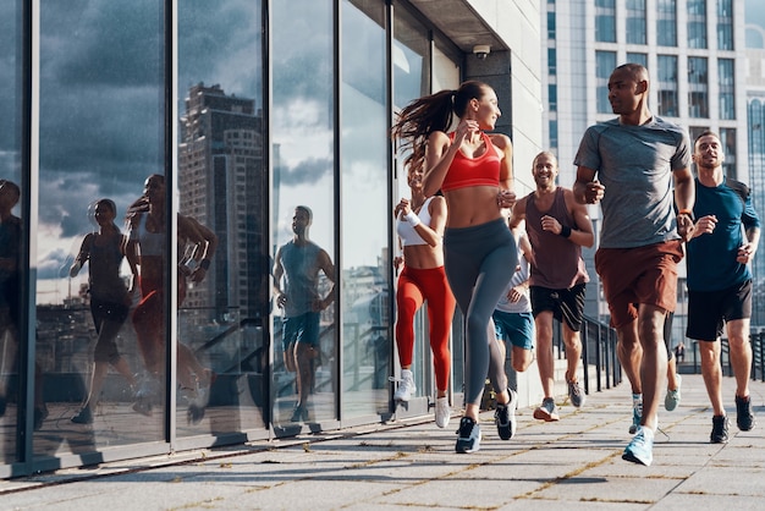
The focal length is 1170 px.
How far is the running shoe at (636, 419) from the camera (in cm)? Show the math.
Edge pixels: (639, 399), (633, 434)
Real size across the view ≈ 21.8 cm
Apparent size = √((639 − 633)² + (434 − 399)²) = 36 px
Depth = focal length × real size ÷ apparent size = 1170 × 21.8 ÷ 36 = 708.5 cm
